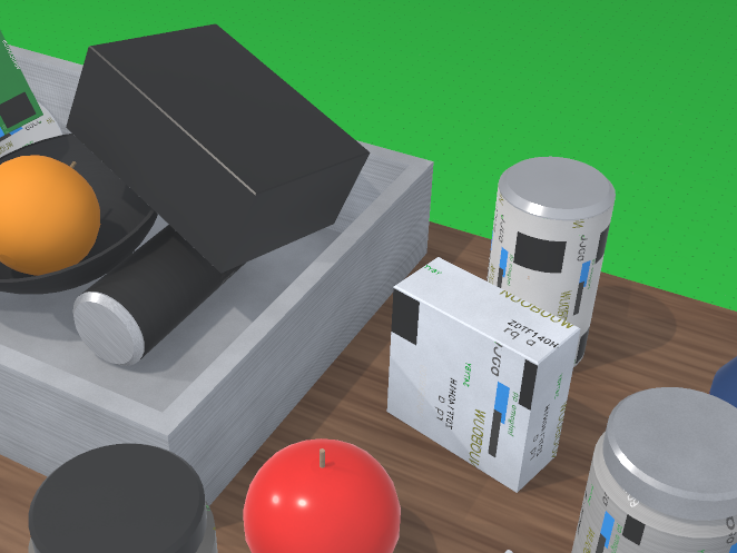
Question: Measure the can at 145,297 to the jar at 666,512, straight line. In cm, please.
Answer: From the can at 145,297 to the jar at 666,512 it is 33.7cm.

Question: depth from camera for the jar at 666,512
In cm, please.
Answer: The z-distance from the camera to the jar at 666,512 is 40.8cm.

Question: Could you tell me how far apart the box at 214,141 and the surface at 510,542 really are? In cm, please.
Answer: The Euclidean distance from the box at 214,141 to the surface at 510,542 measures 27.8cm.

